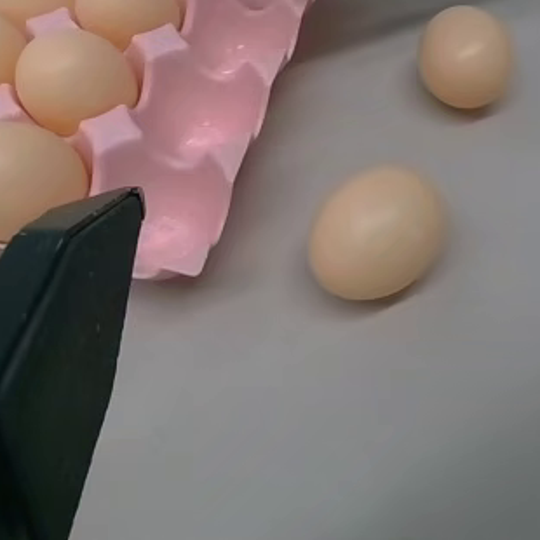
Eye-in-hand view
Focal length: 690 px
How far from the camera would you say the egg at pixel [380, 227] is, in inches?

7.8 inches

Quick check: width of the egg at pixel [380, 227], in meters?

0.045 meters

